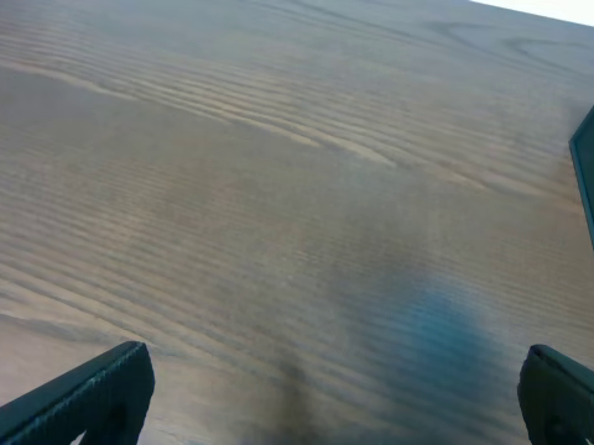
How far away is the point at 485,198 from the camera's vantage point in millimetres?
287

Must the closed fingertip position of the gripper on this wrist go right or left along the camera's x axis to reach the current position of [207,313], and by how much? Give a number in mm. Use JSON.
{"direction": "left", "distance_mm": 57}

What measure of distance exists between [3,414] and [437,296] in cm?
21.7

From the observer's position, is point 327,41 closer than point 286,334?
No

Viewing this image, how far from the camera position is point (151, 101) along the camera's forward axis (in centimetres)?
34.9

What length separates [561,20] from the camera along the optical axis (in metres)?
0.484

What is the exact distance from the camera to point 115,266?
250mm

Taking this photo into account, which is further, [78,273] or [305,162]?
[305,162]

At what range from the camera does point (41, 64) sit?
0.380 meters

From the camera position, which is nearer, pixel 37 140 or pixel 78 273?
pixel 78 273

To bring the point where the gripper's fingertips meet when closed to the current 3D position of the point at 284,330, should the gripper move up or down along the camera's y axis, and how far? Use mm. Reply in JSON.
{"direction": "down", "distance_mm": 26}

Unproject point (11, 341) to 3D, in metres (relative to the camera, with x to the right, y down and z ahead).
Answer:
(-0.147, 0.062, 0.221)

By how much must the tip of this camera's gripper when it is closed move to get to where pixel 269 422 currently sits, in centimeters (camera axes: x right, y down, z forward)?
(-2.1, 6.3, 10.1)

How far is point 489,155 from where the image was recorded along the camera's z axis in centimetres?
31.8

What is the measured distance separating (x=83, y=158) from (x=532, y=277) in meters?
0.322

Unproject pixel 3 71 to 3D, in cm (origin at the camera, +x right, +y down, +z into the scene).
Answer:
(-25.4, -13.2, 37.1)

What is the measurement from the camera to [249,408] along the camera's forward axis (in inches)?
7.85

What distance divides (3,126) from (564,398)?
15.30 inches

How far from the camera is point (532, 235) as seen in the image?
26.6 cm

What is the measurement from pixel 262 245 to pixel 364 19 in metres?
0.337

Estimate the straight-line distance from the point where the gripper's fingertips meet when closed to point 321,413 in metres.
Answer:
0.119

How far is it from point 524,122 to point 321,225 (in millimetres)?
224

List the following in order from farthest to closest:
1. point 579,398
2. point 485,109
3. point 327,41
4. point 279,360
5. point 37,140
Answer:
1. point 327,41
2. point 485,109
3. point 37,140
4. point 279,360
5. point 579,398

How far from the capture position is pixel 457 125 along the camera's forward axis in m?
0.340

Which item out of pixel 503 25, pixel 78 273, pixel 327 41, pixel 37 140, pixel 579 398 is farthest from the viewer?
pixel 503 25

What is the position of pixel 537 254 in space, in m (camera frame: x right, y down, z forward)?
(0.163, 0.021, 0.257)

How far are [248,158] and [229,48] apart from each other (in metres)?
0.162
